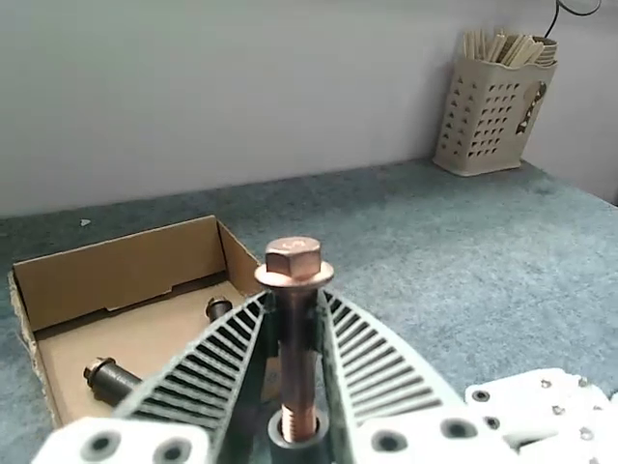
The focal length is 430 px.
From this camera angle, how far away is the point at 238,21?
1.480ft

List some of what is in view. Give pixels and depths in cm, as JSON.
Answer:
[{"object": "bolt", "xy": [293, 333], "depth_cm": 11.9}, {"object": "beige perforated holder", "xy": [486, 114], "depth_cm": 60.3}, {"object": "pale wall", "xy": [241, 87], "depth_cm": 49.1}]

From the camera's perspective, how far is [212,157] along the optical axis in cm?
51.6

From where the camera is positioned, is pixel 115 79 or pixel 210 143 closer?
pixel 115 79

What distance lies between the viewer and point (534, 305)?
0.408 metres

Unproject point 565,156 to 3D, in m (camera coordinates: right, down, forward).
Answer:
(0.508, -0.150, 0.866)

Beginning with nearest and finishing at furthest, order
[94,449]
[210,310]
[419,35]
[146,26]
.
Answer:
[94,449] < [210,310] < [146,26] < [419,35]

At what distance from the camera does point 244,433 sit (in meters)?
0.091

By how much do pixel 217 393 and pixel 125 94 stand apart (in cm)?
42.0

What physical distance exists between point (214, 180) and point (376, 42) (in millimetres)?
264

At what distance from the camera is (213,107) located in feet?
1.597

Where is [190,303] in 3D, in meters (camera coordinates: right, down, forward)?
(-0.097, 0.059, 0.358)

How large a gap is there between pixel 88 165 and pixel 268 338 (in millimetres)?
411

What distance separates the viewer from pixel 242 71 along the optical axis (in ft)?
1.581

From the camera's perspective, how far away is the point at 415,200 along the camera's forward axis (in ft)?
1.862

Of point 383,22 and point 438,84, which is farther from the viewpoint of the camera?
point 438,84

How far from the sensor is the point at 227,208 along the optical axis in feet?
1.633

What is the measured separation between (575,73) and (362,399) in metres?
0.848
